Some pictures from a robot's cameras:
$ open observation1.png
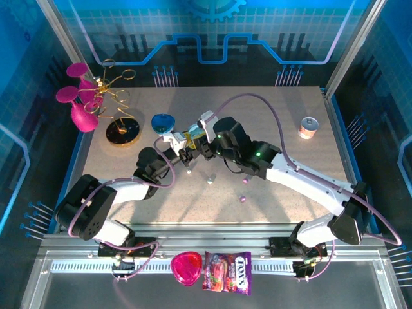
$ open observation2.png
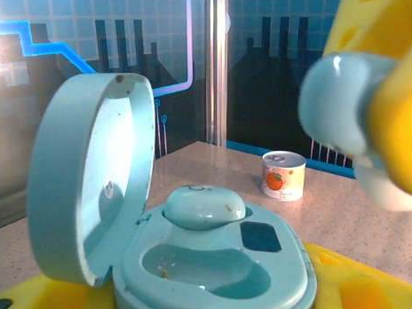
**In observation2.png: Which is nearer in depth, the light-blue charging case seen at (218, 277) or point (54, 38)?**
the light-blue charging case seen at (218, 277)

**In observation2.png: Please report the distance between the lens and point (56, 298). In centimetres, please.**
approx. 6.5 cm

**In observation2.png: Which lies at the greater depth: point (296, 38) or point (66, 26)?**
point (296, 38)

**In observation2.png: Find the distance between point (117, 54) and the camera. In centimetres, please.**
approx. 63.0 cm

